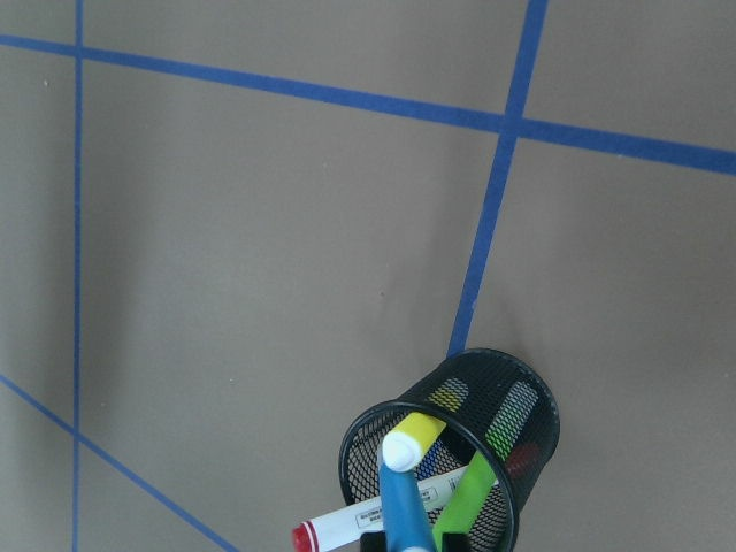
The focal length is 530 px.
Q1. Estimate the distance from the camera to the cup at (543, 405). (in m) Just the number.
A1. 0.289

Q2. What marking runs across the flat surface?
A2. Straight blue lines cross it, forming a grid.

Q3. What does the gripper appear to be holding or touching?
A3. It appears to be gripping a blue marker-like object at the bottom edge of the photo.

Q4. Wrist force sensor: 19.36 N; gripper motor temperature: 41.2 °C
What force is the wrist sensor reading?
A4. 19.36 N

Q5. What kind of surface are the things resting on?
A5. A flat greyish-brown surface

